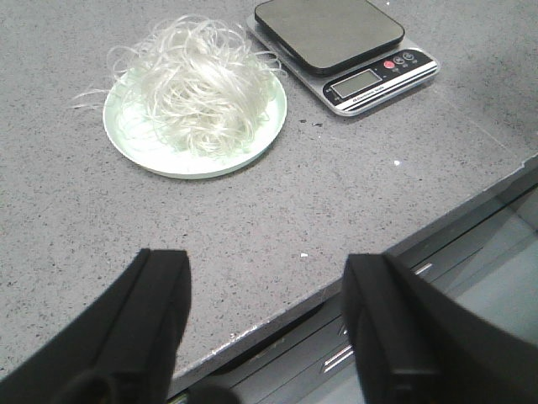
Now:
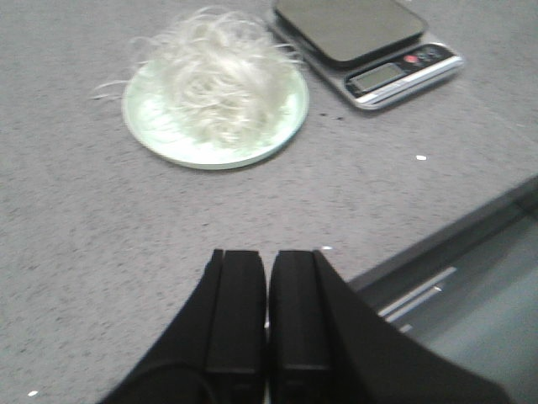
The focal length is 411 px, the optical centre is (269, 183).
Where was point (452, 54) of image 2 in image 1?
[430, 59]
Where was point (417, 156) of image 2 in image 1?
[393, 162]
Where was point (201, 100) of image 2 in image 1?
[180, 108]
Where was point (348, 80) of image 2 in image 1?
[327, 87]
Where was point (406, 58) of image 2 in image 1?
[385, 64]
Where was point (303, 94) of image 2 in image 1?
[282, 101]
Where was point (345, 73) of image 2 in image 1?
[324, 80]
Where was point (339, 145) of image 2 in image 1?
[317, 151]
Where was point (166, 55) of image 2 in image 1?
[146, 64]
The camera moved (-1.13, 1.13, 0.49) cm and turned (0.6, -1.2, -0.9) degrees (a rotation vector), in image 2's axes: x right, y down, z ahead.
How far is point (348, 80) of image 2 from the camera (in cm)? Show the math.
Same point in image 1: (327, 87)
Lens distortion: small
Corrected for the turn = (327, 87) rotated by (-0.6, 1.2, 0.9) degrees = (337, 92)
Parallax in y = 92 - 80 = 12 px
Pixels from centre = 92 - 183 = -91 px
Depth = (focal length * move down - pixels from centre * move ahead) / parallax = (411 * 1.13 - (-91) * 0.49) / 12 = (464.43 - (-44.59)) / 12 = 509.02 / 12 = 42.4 cm
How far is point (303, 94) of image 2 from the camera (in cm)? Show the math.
Same point in image 1: (282, 101)
Lens distortion: small
Corrected for the turn = (282, 101) rotated by (-0.6, 1.2, 0.9) degrees = (292, 106)
Parallax in y = 106 - 94 = 12 px
Pixels from centre = 106 - 183 = -77 px
Depth = (focal length * move down - pixels from centre * move ahead) / parallax = (411 * 1.13 - (-77) * 0.49) / 12 = (464.43 - (-37.73)) / 12 = 502.16 / 12 = 41.8 cm
